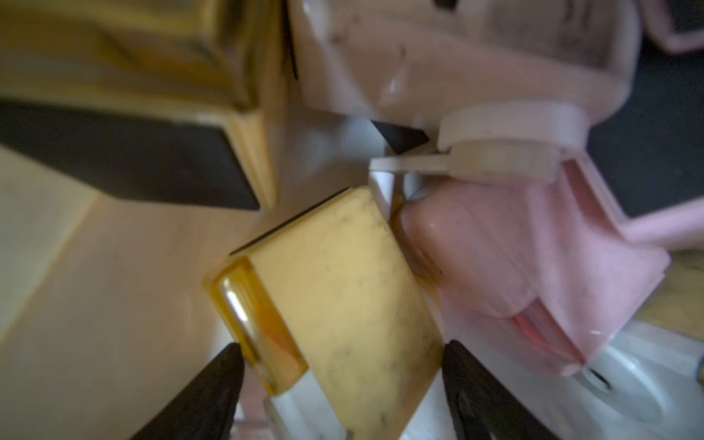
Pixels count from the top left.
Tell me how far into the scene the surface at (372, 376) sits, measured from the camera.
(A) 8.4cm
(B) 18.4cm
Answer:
(A)
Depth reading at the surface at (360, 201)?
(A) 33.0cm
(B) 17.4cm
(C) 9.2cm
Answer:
(C)
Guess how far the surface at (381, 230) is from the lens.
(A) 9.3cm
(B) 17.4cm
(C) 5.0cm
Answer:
(A)
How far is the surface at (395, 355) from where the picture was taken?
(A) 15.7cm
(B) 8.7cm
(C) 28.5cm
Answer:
(B)
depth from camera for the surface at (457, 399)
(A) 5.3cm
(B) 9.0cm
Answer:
(B)
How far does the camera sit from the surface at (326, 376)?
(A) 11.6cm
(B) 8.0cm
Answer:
(B)
